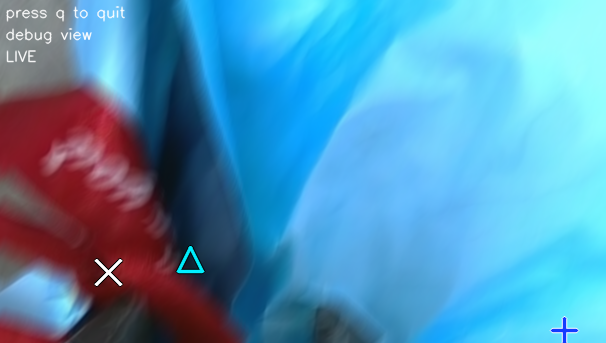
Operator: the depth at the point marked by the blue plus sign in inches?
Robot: About 7.5 inches.
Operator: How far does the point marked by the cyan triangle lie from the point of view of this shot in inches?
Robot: It's 6.5 inches away.
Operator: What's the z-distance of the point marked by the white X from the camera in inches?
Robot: Somewhere near 5.3 inches.
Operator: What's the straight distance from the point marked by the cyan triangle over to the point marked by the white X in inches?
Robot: I'd say 1.3 inches.
